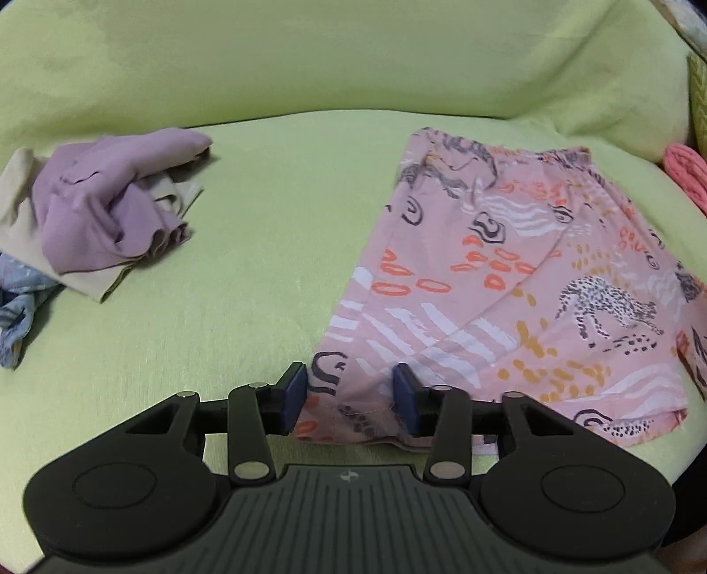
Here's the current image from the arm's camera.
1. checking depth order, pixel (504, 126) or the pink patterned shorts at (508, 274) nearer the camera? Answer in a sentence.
In the comparison between pixel (504, 126) and the pink patterned shorts at (508, 274), the closer to the camera is the pink patterned shorts at (508, 274).
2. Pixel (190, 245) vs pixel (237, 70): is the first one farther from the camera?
No
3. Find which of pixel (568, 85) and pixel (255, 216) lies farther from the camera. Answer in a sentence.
When pixel (568, 85) and pixel (255, 216) are compared by camera distance, the farther is pixel (568, 85).
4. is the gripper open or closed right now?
the gripper is open, with a gap between its two fingers.
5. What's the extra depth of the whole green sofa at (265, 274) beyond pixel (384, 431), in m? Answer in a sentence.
The whole green sofa at (265, 274) is more remote from the camera than pixel (384, 431) by 0.101 m.
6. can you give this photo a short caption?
robot gripper facing clothes on a green sofa
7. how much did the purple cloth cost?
can't tell from the photo
